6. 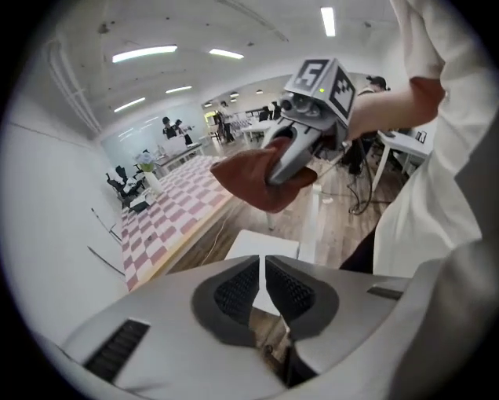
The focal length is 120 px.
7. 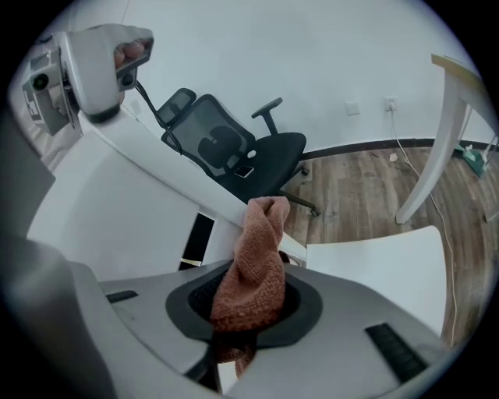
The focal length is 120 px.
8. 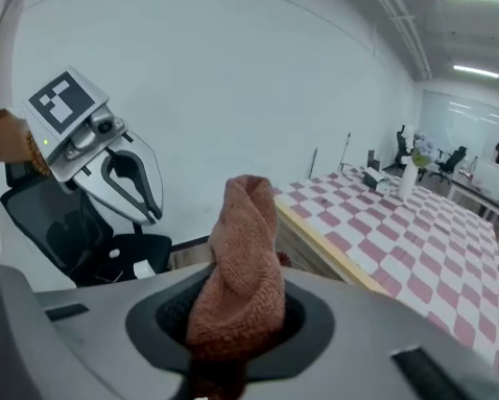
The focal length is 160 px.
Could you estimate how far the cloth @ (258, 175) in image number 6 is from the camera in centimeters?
16.1 centimetres.
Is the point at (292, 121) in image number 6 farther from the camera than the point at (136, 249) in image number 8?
Nope.
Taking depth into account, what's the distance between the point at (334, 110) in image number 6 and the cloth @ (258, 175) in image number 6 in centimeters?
12.9 centimetres.
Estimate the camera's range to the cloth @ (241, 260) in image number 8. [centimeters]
8.9 centimetres.
